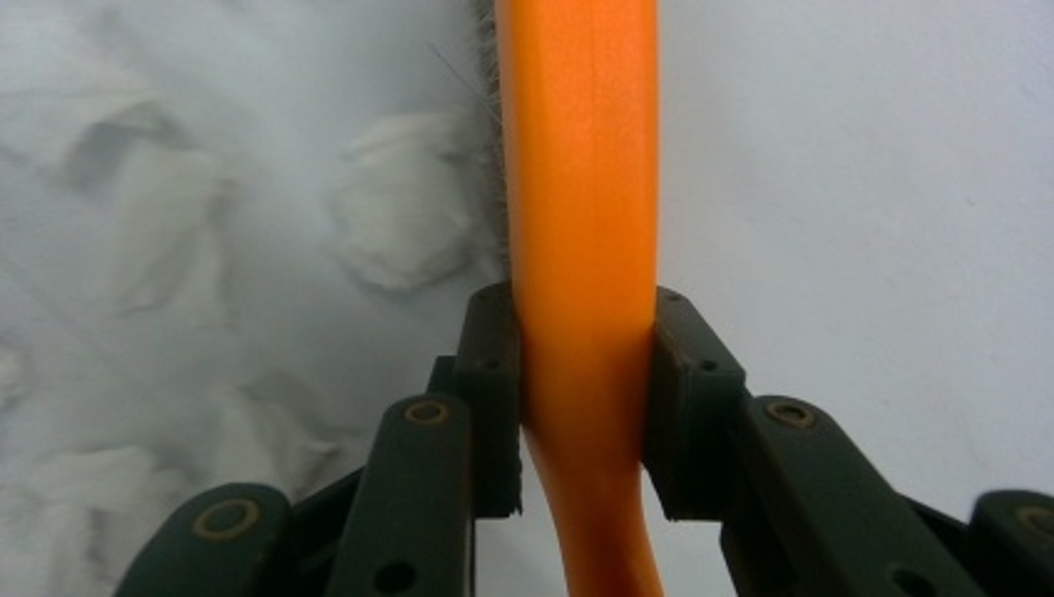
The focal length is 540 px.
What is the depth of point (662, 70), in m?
0.156
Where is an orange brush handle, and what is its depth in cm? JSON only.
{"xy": [575, 43], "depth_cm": 7.7}
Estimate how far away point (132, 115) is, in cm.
12.3
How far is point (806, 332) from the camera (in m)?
0.170
